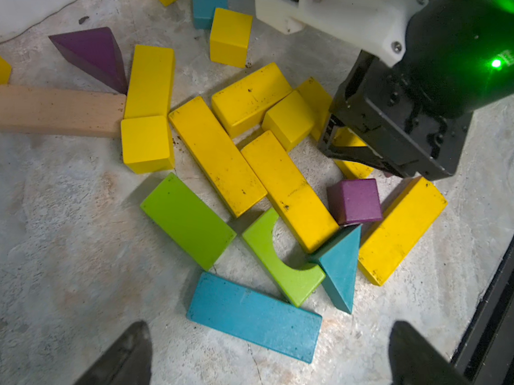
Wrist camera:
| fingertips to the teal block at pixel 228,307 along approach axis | 7.8 cm |
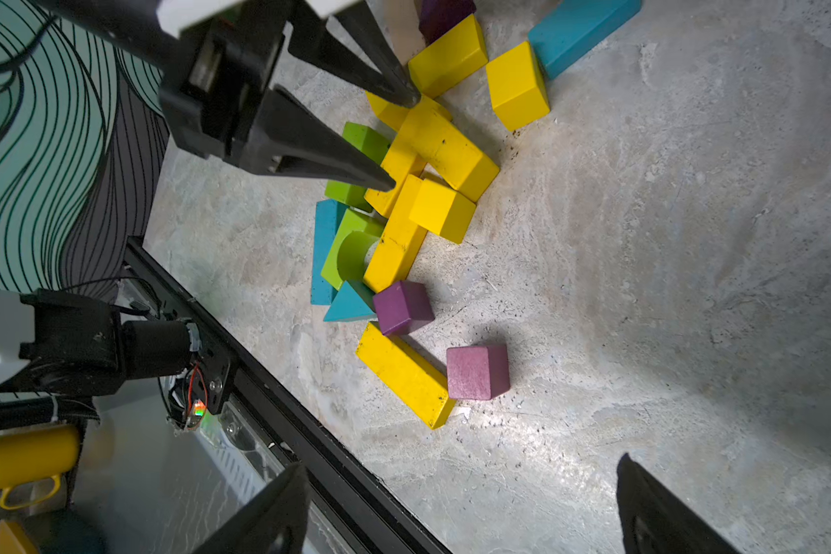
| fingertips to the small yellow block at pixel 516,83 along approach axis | 17.8 cm |
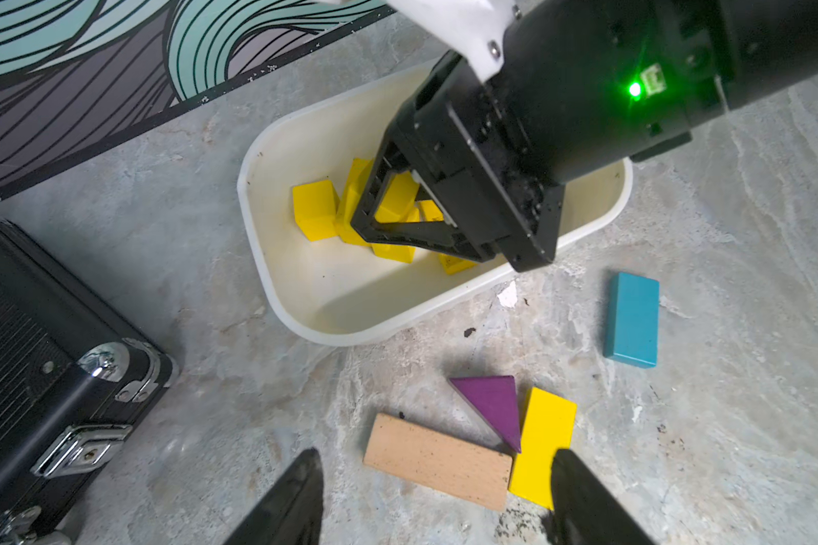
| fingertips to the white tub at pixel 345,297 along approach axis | 16.2 cm |
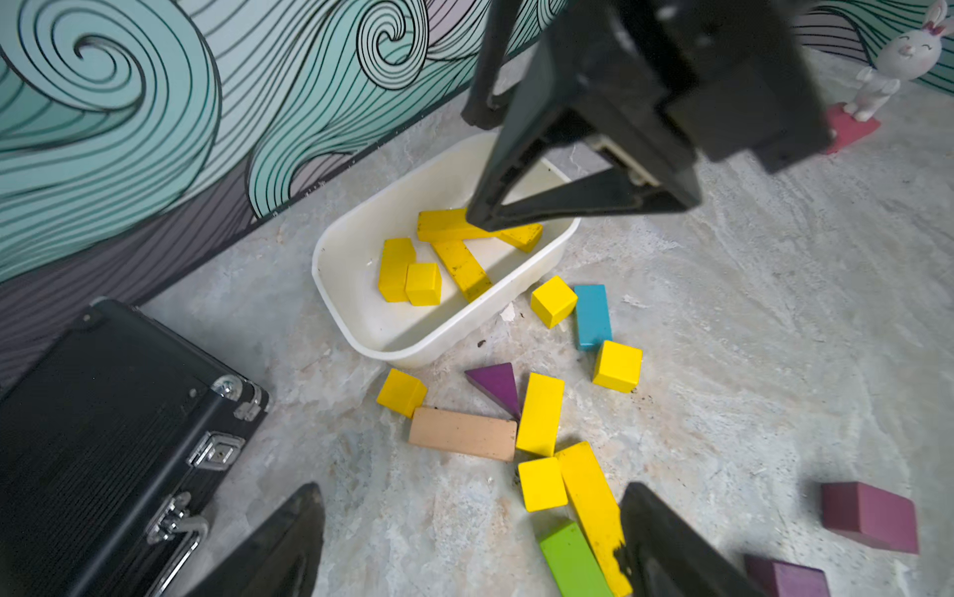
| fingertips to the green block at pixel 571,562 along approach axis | 6.2 cm |
